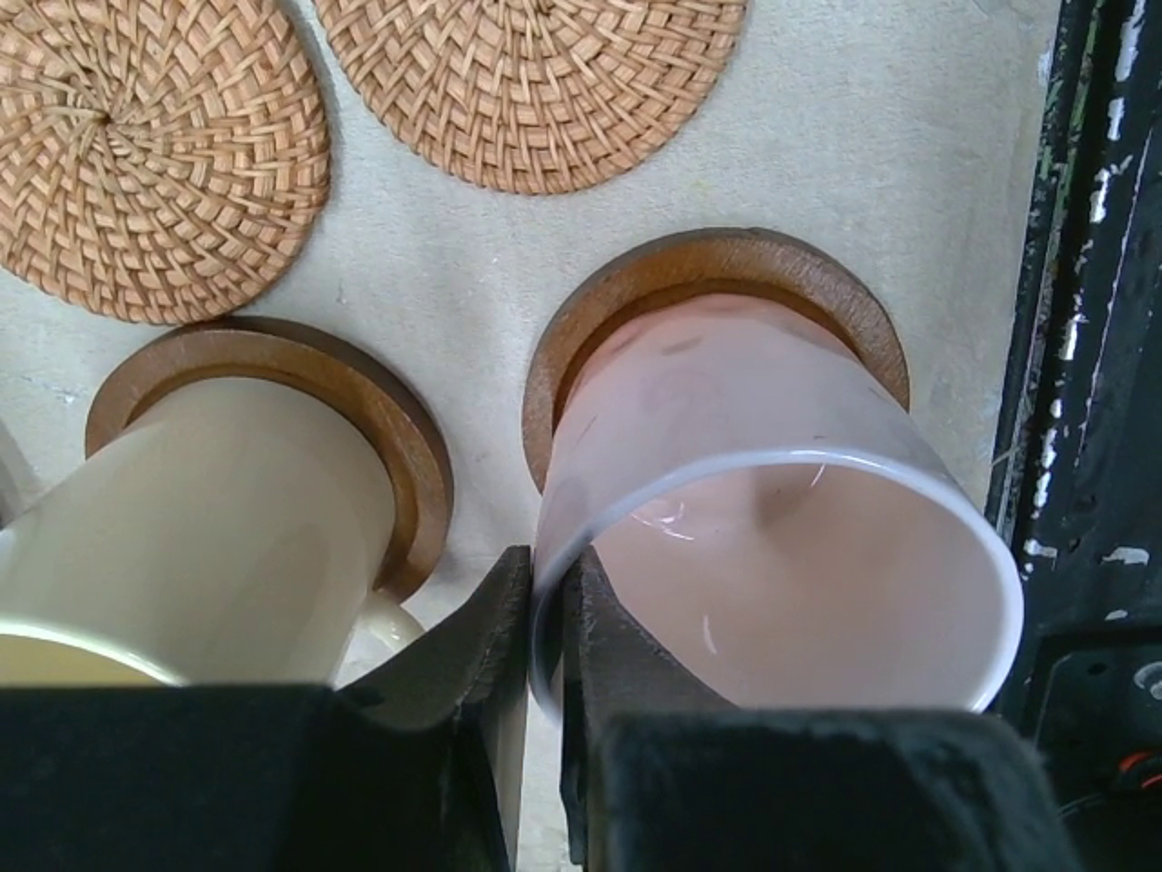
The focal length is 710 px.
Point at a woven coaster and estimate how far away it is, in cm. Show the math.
Pixel: (521, 95)
Edges: (364, 97), (705, 97)
Size in pixels = 705 - 364 = 341 px
Actual size ≈ 8.0 cm
Depth = focal length * actual size / size in pixels = 710 * 8.0 / 341 = 16.7 cm
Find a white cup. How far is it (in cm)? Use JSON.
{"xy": [768, 509], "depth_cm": 19.9}
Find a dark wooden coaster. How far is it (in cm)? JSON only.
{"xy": [296, 355], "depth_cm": 19.3}
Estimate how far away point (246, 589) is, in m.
0.145
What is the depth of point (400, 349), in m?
0.202
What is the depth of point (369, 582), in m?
0.202
